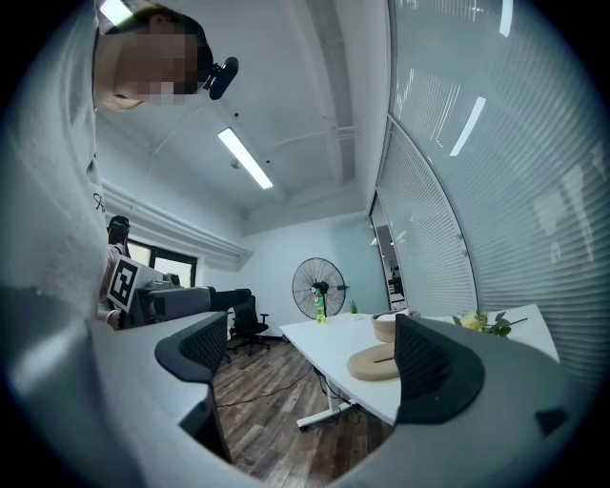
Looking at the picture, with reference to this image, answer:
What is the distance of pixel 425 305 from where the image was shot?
1.04 metres

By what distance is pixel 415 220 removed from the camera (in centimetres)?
111.2

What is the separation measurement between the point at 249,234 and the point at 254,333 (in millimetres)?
2326

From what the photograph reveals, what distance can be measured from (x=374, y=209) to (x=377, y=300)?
1690 millimetres

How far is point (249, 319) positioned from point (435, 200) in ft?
10.45

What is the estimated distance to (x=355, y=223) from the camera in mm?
2864

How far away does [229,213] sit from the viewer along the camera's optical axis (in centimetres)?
325.5

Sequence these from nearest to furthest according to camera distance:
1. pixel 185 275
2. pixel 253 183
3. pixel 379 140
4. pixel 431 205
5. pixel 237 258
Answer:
1. pixel 431 205
2. pixel 379 140
3. pixel 185 275
4. pixel 253 183
5. pixel 237 258

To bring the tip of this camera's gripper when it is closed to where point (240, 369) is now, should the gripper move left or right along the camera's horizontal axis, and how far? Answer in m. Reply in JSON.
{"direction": "left", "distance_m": 0.879}

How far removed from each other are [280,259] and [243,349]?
1937 mm

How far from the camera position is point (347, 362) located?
1.103 feet

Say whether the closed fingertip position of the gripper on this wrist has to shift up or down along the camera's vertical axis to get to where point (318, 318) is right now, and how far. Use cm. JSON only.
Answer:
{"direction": "down", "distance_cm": 46.8}

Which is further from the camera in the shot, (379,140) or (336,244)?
(336,244)

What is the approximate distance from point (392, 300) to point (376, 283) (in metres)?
0.46

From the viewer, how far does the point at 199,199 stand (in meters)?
2.44

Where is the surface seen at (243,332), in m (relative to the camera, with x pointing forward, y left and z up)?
(2.103, 1.054, -1.471)

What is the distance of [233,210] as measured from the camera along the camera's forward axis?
341.1 cm

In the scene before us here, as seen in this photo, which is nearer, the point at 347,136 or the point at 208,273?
the point at 347,136

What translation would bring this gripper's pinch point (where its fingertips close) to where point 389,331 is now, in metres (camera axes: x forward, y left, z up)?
(0.327, -0.308, -0.260)

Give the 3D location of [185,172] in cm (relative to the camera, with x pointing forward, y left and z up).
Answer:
(209.6, 229.9, 139.0)

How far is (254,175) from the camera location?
2.12 m

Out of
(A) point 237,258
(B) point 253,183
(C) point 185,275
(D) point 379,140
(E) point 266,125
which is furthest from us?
(A) point 237,258

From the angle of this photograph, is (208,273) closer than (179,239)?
No

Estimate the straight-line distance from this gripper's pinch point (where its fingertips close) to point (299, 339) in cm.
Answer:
67.8

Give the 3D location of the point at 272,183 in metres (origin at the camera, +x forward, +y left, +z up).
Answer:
(2.390, 0.598, 1.084)

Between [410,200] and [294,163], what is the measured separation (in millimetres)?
2353

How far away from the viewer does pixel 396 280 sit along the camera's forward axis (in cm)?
192.4
